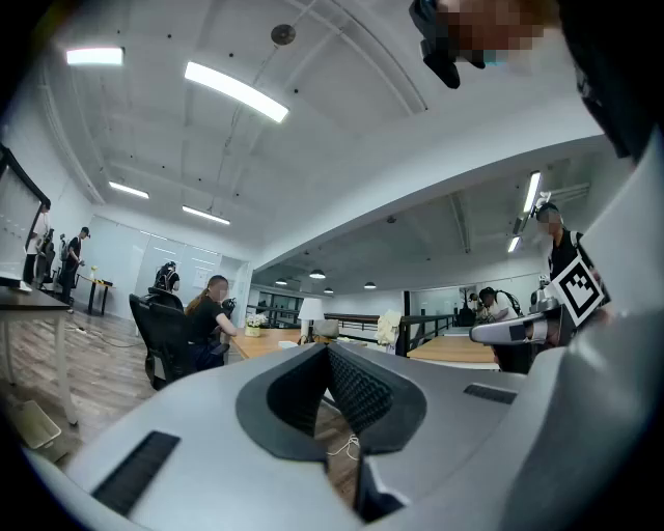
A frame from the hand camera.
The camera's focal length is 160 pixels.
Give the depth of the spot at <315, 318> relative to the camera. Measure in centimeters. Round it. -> Maybe 114 centimeters.
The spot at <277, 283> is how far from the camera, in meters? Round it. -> Maybe 6.46 meters.
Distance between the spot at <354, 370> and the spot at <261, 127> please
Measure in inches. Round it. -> The distance is about 129 inches.
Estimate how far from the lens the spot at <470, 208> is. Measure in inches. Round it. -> It's roughly 112 inches from the lens.
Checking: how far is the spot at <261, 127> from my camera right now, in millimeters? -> 1992 millimeters or so.
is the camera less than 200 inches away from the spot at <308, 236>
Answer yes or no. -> Yes.
